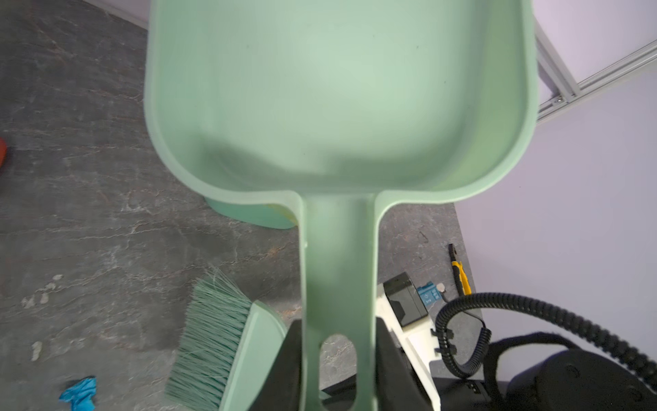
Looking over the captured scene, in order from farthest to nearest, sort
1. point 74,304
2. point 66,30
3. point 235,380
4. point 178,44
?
1. point 66,30
2. point 74,304
3. point 235,380
4. point 178,44

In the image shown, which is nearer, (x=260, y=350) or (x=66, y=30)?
(x=260, y=350)

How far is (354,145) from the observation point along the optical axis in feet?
0.382

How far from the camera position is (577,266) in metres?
0.625

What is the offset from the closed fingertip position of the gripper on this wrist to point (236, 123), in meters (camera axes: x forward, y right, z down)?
(0.020, -0.047, -0.087)

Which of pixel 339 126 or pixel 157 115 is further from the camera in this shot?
pixel 339 126

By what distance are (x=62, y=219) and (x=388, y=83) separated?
1.324 ft

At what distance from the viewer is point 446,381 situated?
0.204 m

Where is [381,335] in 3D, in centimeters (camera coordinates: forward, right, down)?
(7.3, 1.6, 4.0)

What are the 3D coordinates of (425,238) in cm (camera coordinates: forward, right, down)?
(68.9, 27.6, 10.2)

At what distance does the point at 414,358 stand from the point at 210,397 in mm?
202

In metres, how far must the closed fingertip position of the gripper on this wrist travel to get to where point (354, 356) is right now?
0.393

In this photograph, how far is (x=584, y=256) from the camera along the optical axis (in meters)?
0.617

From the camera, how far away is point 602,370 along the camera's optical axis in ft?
0.457

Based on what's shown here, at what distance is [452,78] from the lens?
112 millimetres

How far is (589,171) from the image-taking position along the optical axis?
630 mm

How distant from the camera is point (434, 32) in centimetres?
11.2

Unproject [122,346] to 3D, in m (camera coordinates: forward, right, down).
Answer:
(0.276, -0.252, 0.162)

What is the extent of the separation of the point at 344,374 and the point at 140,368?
343 millimetres

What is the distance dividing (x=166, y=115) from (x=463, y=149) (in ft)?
0.416

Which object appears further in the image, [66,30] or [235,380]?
[66,30]

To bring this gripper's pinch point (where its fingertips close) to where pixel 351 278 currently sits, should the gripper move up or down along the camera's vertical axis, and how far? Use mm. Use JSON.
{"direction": "up", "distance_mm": 28}

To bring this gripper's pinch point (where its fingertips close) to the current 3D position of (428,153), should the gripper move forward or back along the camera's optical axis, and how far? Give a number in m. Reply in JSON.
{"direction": "forward", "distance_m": 0.020}

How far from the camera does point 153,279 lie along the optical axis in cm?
31.2

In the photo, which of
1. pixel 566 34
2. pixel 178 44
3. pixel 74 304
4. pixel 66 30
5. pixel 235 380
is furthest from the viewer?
pixel 566 34

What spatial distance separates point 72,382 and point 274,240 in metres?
0.272

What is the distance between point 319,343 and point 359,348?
0.042 ft
